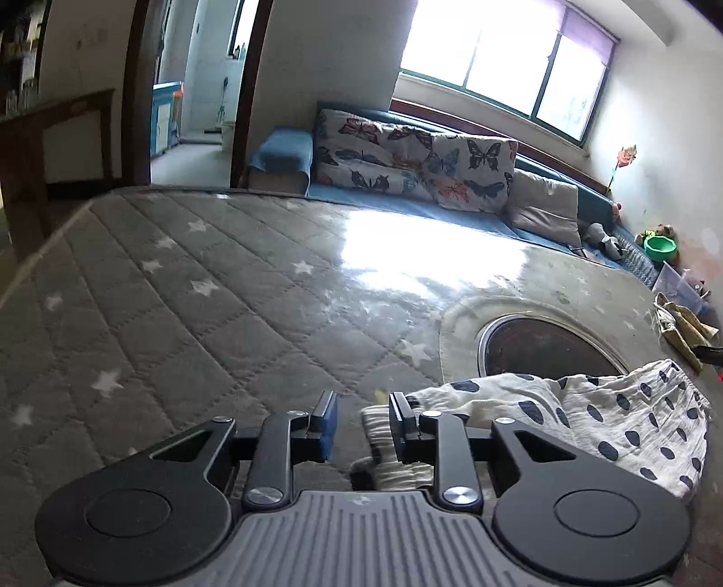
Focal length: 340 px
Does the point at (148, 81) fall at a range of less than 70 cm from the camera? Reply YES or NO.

NO

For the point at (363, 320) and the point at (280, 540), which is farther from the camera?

the point at (363, 320)

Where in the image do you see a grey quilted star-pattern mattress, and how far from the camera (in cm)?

(204, 307), 25 cm

